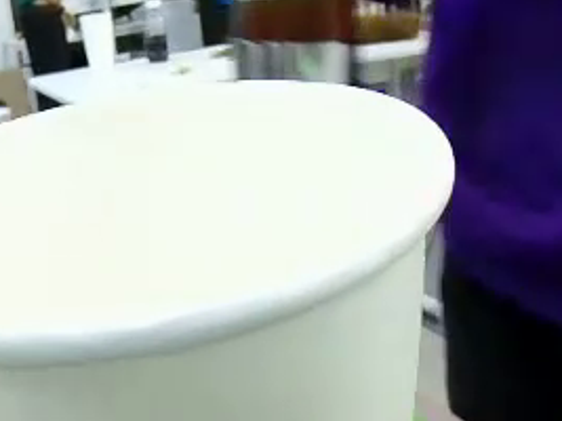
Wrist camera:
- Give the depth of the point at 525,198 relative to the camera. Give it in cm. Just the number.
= 56.6
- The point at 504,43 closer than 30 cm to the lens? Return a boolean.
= false
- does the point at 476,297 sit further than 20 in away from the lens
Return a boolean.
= true
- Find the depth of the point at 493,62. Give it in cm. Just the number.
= 55.2
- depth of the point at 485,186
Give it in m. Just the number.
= 0.600
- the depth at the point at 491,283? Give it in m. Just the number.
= 0.641
